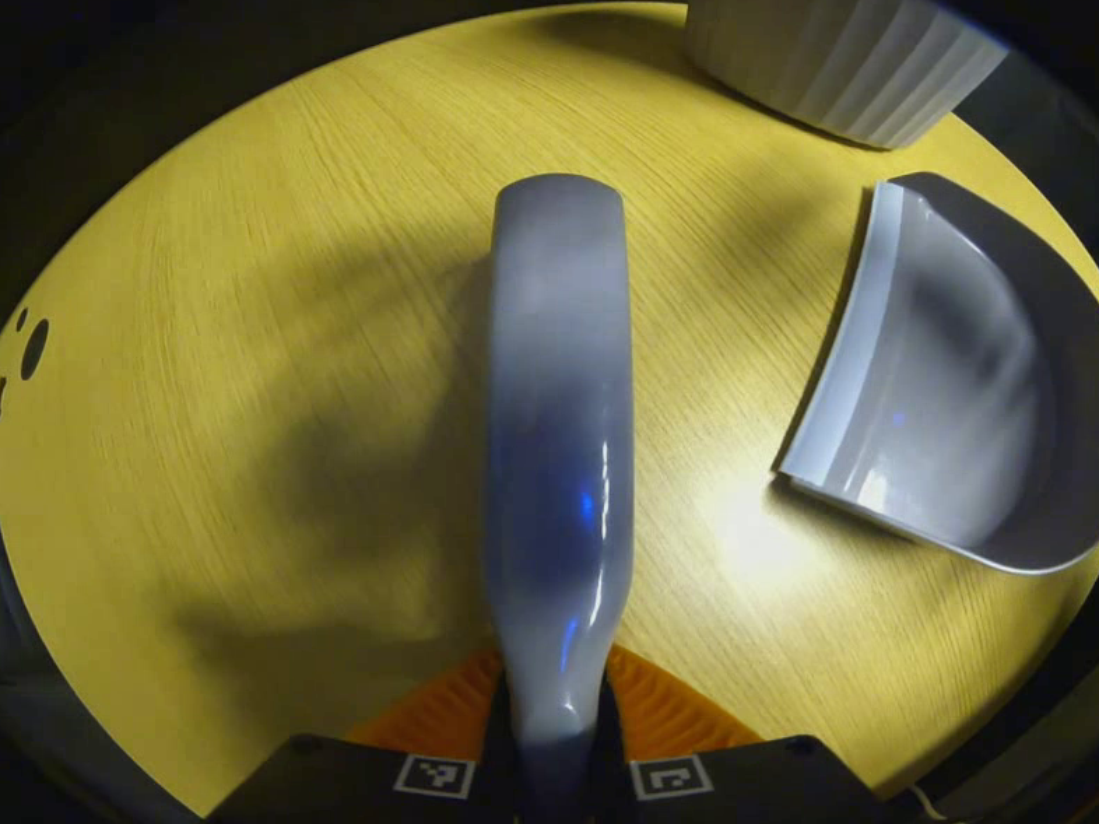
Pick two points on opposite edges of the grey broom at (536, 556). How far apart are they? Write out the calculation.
Real span ≈ 3.3 cm
Opposite edges: (482, 555), (632, 558)
Span in pixels = √((632 − 482)² + (558 − 555)²) = 150 px
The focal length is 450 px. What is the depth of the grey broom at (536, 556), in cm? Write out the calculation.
Distance = focal length × real span ÷ span in pixels = 450 × 3.3 ÷ 150 = 9.9 cm
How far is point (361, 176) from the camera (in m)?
0.135
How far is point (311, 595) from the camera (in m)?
0.113
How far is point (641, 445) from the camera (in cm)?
12.7
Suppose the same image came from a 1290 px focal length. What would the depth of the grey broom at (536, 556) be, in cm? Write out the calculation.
Distance = focal length × real span ÷ span in pixels = 1290 × 3.3 ÷ 150 = 28.4 cm
